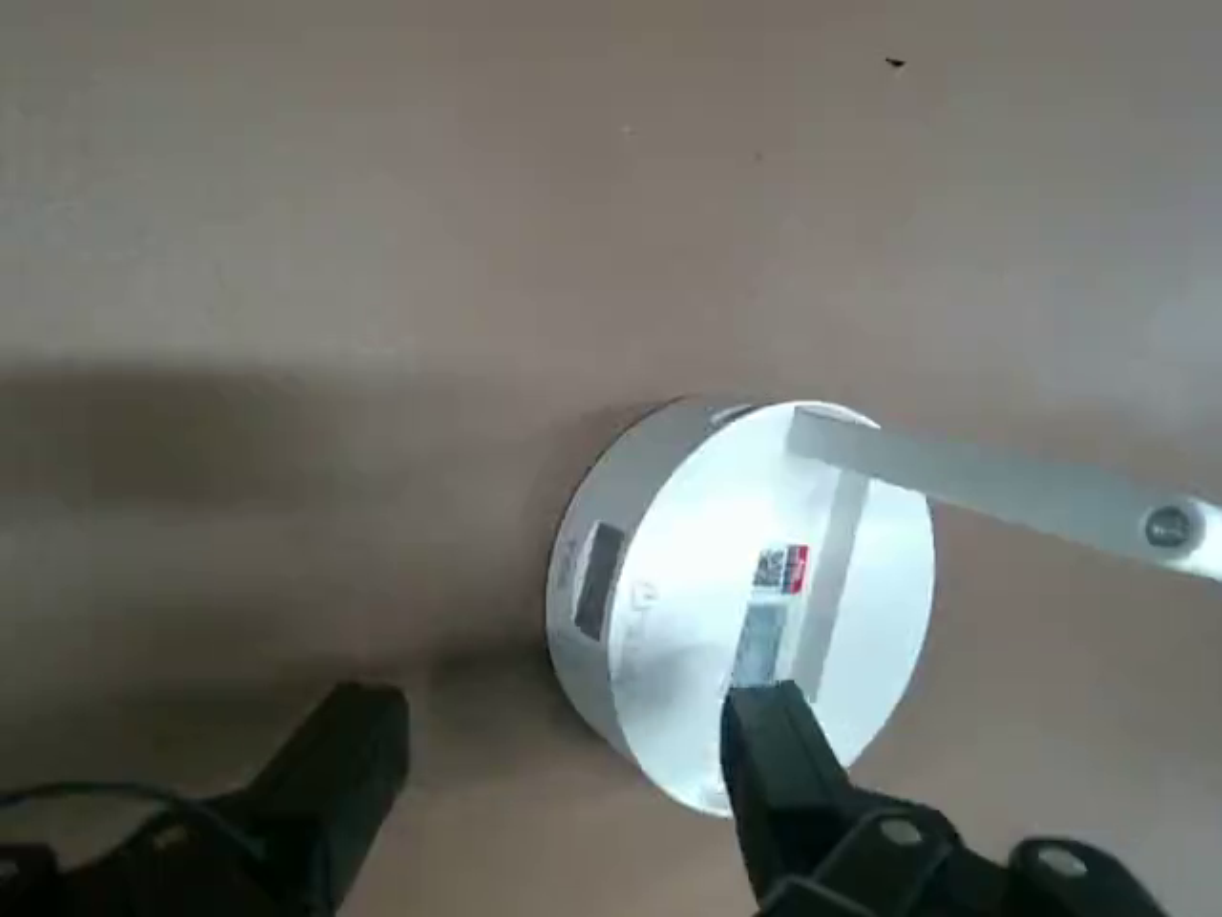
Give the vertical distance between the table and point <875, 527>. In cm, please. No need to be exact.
4 cm
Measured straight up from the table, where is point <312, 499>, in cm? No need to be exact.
0 cm
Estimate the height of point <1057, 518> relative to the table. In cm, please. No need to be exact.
11 cm
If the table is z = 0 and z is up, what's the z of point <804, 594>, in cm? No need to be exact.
3 cm
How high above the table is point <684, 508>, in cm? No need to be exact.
4 cm
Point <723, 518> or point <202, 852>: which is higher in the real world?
point <202, 852>
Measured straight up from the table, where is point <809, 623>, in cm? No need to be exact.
3 cm
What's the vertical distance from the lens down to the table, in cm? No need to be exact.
18 cm
